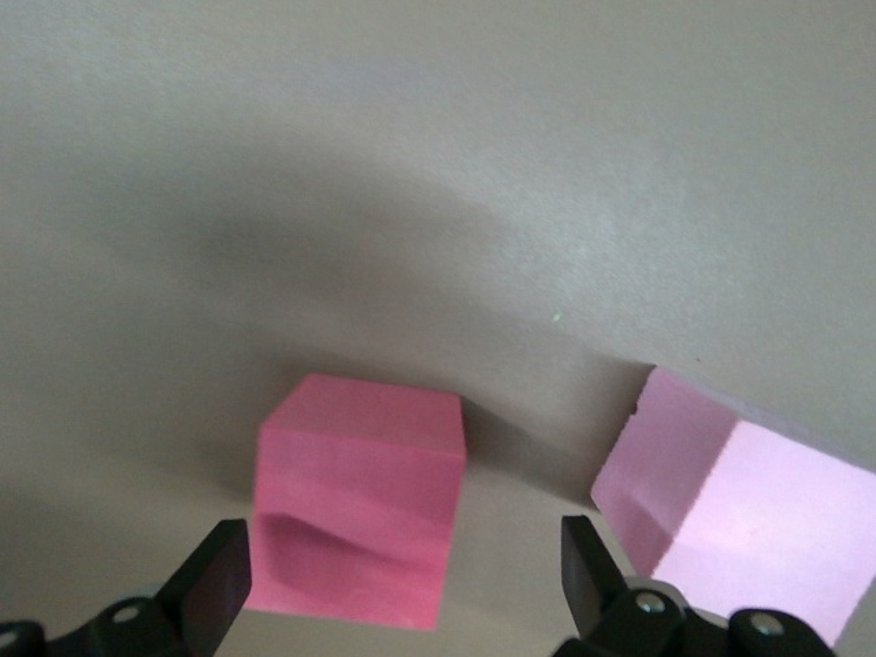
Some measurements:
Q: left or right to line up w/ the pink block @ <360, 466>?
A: left
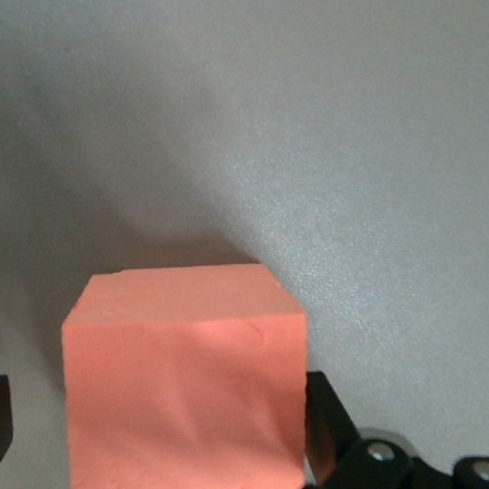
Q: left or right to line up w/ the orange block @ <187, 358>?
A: right
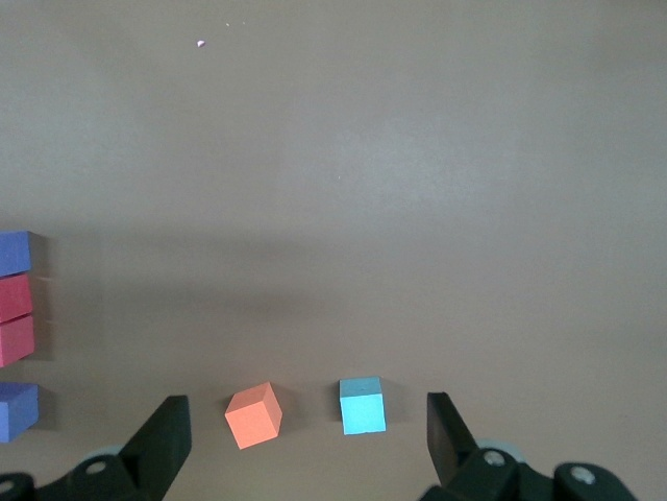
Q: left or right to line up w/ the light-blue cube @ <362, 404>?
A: right
